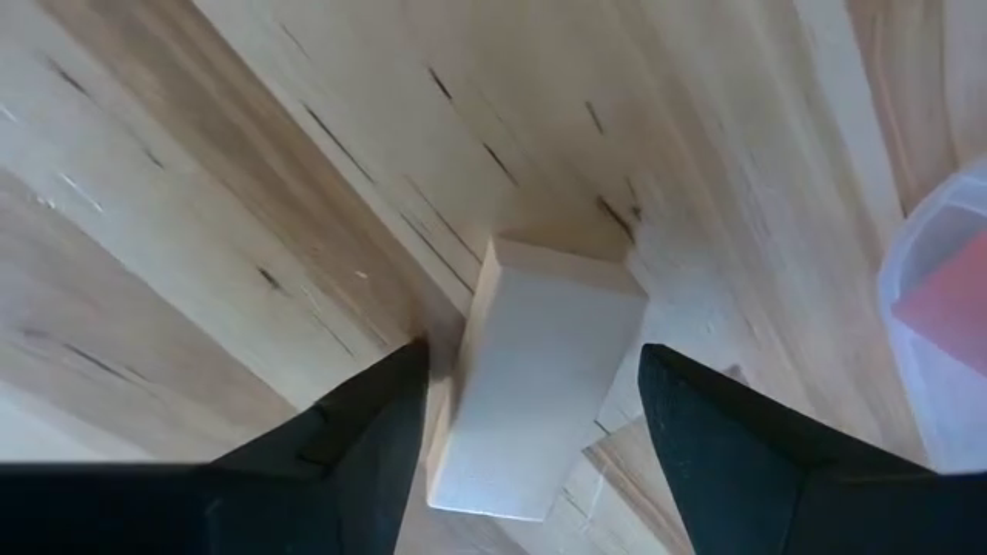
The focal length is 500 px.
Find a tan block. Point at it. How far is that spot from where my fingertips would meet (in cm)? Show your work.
Where the fingertips would meet: at (543, 369), depth ≈ 11.0 cm
Tan block: at (538, 378), depth ≈ 9.3 cm
Ahead = object depth - fingertip depth = 9.3 - 11.0 = -1.7 cm
Right of the fingertips ≈ -0.2 cm
Down from the fingertips ≈ -0.1 cm
Straight-line distance = sqrt(ahead^2 + right^2 + down^2) = sqrt((-1.7)^2 + (-0.2)^2 + (-0.1)^2) = 1.7 cm
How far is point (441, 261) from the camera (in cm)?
9.4
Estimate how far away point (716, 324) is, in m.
0.107
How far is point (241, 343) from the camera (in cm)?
9.9
